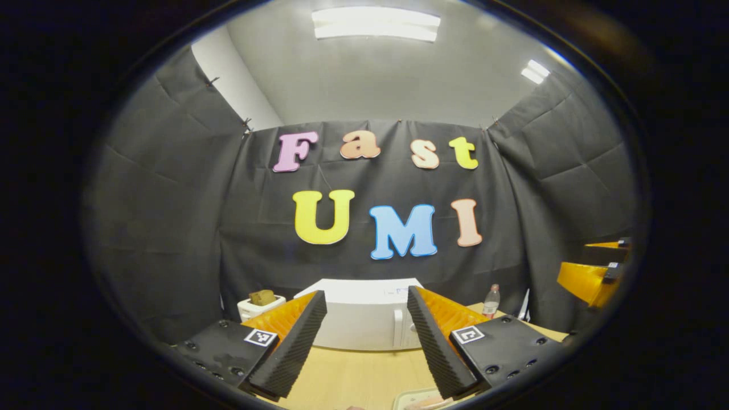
The small bottle seen at 491,300 — depth? (in cm) A rough figure will do.
Answer:
49 cm
closer one? pixel 221,294 / the white microwave seen at 364,322
Answer:
the white microwave seen at 364,322
does pixel 281,329 sit closer to the lens than pixel 402,310 does
Return a boolean.
Answer:
true
How far is pixel 281,329 from the small bottle seen at 491,300? (in cm) A rough figure will do.
Answer:
75 cm
Can you tell how far pixel 373,73 is from the camera? (in cm) A rough figure will do.
Answer:
178 cm
From this vantage point, how far off is the white container seen at 254,310? (in cm) A rough figure will do.
Answer:
48 cm
How far back from the lens is pixel 464,320? (in cm) A rough figure will do.
Answer:
7 cm
Find the distance between pixel 227,148 and the camera. (in cm) A rough figure will do.
Answer:
94 cm
